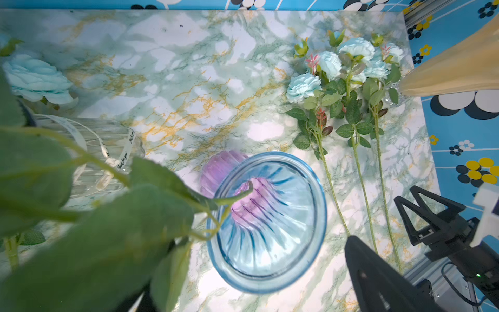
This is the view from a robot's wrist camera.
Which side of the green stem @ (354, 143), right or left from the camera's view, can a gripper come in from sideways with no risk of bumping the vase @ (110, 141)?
right
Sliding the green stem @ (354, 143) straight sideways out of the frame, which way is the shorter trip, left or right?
right
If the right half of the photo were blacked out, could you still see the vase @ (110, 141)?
yes
